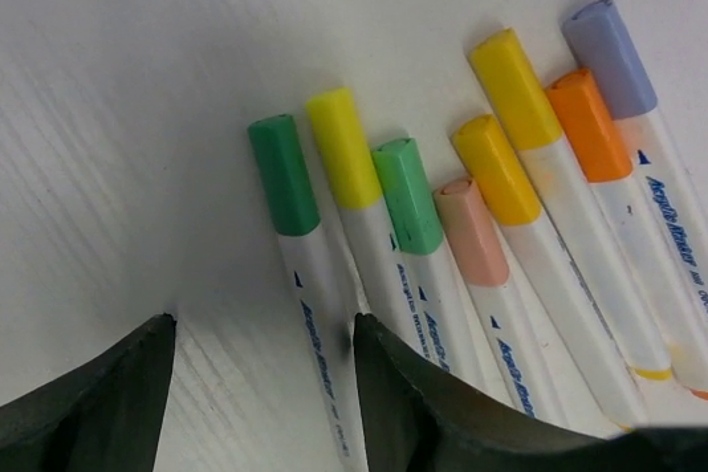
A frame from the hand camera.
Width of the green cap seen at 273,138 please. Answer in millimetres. Roughly 12 mm.
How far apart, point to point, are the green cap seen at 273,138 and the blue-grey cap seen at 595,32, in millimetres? Estimated: 88 mm.
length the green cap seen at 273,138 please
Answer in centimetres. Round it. It comes to about 3 cm.
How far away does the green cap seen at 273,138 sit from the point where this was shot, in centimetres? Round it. Around 13 cm.
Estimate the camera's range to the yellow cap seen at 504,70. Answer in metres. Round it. Looks like 0.13 m.
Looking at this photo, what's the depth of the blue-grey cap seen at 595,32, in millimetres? Roughly 133 mm from the viewpoint.
